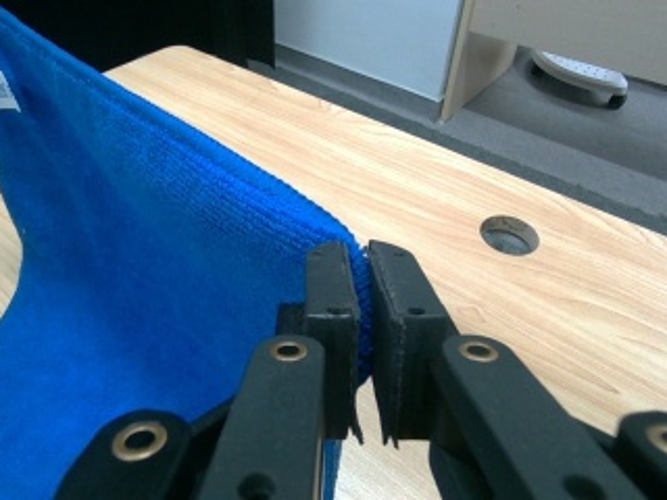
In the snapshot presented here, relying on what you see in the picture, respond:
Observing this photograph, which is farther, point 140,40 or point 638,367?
point 140,40

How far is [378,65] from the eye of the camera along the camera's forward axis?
165.9cm

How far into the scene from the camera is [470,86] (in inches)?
65.29

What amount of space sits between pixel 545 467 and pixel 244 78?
0.615 meters

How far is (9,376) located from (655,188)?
1645 millimetres

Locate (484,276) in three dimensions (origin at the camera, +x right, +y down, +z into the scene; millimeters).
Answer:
(120, 21, 368)

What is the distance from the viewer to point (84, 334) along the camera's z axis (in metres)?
0.300

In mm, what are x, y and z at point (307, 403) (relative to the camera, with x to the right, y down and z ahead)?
(-3, 20, 59)

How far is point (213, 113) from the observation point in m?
0.528

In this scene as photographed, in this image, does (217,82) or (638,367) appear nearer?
(638,367)

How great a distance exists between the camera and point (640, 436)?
5.5 centimetres

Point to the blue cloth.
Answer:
[113, 259]

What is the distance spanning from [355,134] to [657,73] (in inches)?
44.69

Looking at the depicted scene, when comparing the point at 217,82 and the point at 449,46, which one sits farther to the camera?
the point at 449,46

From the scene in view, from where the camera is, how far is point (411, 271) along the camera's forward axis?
0.094 meters

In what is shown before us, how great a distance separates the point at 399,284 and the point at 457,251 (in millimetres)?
310

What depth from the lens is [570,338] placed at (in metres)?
0.329

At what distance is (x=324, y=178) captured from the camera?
1.470 ft
